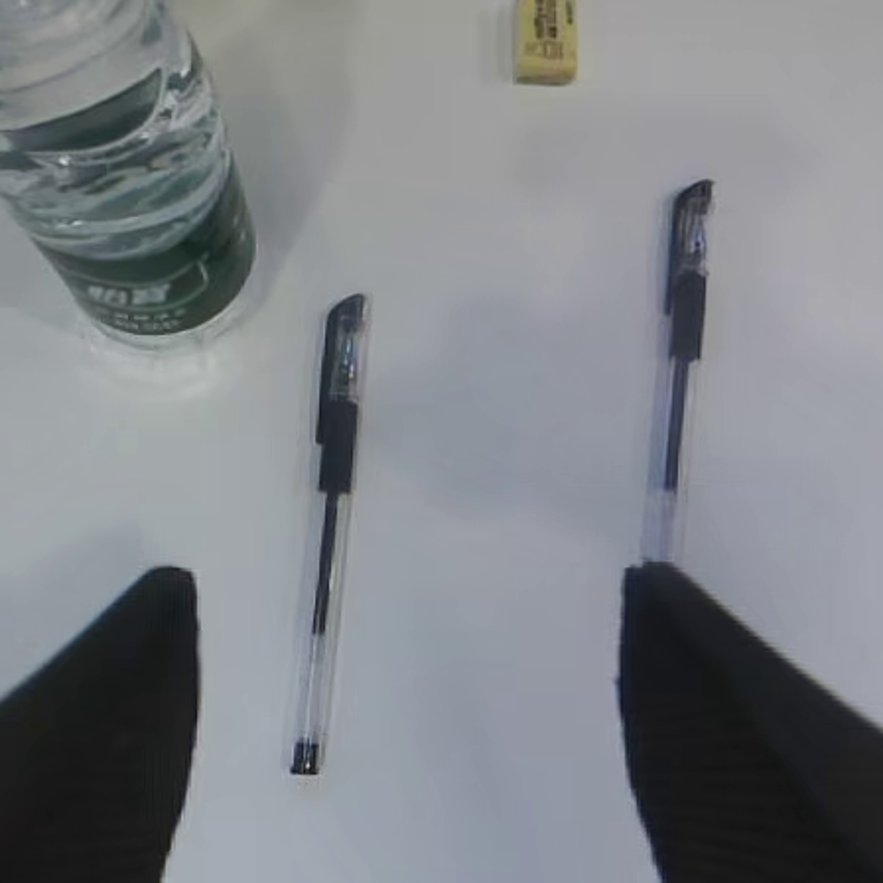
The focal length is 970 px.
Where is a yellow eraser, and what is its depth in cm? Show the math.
Position in the image: (546, 38)
Edges: (513, 39), (578, 39)
Span in the image = 578 - 513 = 65 px
Real span ≈ 2.4 cm
Distance = focal length · real span / span in the image = 970 · 2.4 / 65 = 35.8 cm
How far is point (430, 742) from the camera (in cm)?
28.7
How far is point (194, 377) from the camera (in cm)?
32.2
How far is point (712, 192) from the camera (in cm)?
35.0
